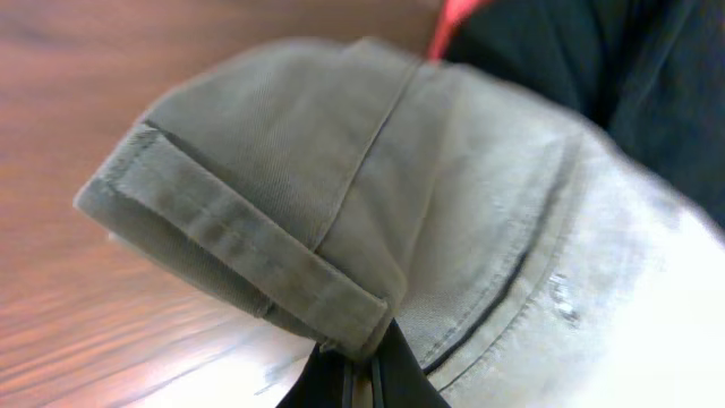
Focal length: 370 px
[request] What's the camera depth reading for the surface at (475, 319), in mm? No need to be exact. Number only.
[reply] 241
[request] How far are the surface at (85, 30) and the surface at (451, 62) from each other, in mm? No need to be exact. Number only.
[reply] 205
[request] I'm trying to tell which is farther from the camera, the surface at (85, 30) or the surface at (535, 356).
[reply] surface at (535, 356)
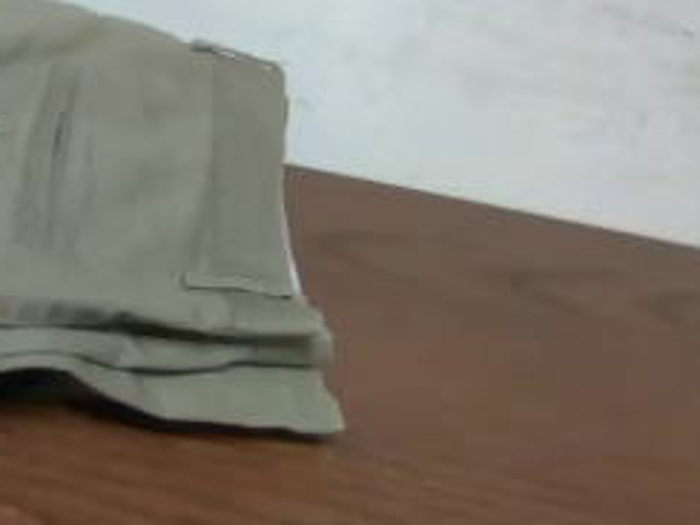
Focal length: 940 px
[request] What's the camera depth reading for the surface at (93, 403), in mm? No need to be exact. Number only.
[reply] 365
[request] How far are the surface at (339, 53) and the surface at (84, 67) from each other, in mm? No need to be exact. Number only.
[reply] 188
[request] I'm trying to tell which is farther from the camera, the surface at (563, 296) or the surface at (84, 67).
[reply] surface at (563, 296)
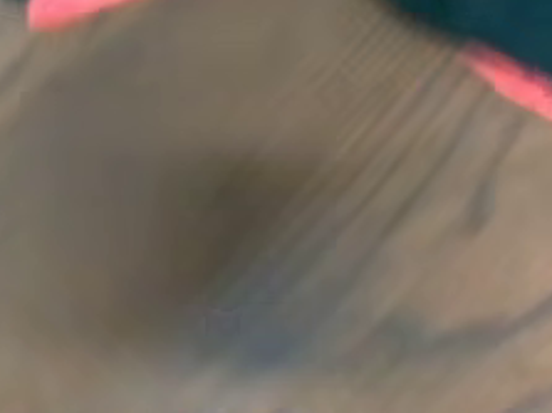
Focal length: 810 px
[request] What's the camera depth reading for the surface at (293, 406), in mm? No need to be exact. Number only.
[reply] 288
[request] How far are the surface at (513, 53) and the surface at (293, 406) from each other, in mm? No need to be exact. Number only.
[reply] 159
